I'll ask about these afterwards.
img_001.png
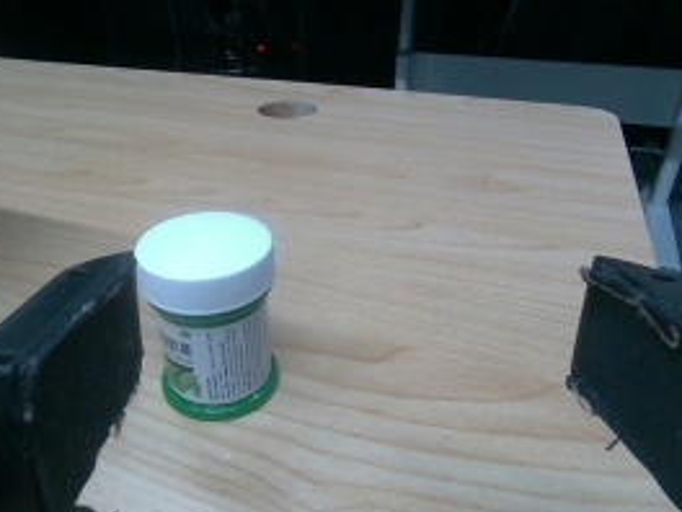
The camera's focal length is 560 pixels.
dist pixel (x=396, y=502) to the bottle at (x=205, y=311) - 2.9 in.
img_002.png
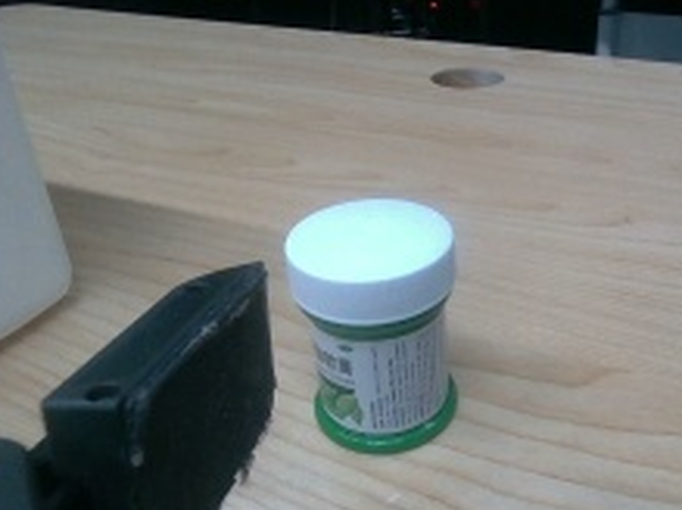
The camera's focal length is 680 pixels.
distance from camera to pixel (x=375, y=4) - 69.5 in.
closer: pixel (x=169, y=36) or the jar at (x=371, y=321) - The jar at (x=371, y=321).
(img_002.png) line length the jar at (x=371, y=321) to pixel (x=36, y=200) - 5.2 in.
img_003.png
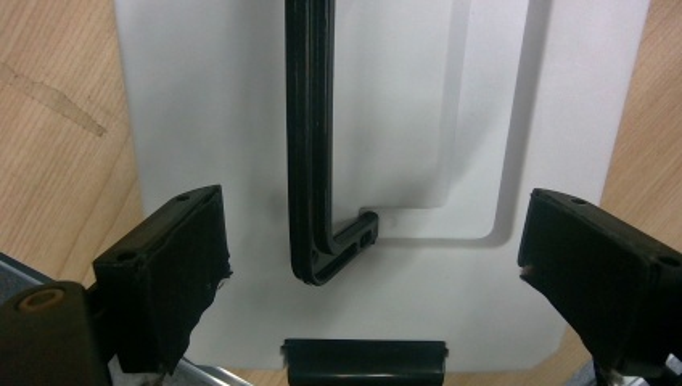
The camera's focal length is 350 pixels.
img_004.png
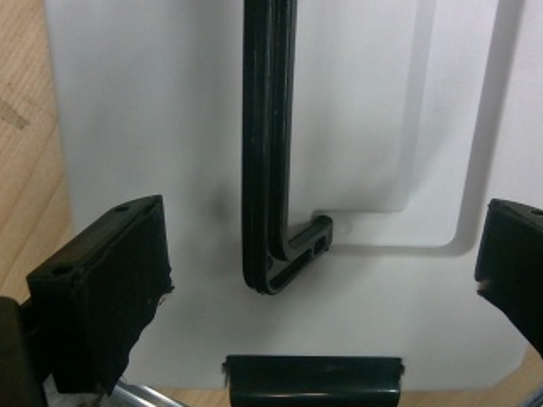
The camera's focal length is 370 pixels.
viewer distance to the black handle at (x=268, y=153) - 3.4 in.
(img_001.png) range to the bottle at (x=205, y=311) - 6.0 in.
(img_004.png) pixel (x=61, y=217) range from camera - 6.4 in.
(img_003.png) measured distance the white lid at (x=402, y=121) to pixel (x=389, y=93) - 0.5 in.
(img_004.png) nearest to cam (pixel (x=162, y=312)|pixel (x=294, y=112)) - Pixel (x=294, y=112).
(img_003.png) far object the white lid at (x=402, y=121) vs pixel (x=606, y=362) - The white lid at (x=402, y=121).
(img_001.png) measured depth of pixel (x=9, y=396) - 2.3 in.
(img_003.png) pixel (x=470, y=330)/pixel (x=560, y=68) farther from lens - Pixel (x=470, y=330).
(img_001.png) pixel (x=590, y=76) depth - 49.4 in.
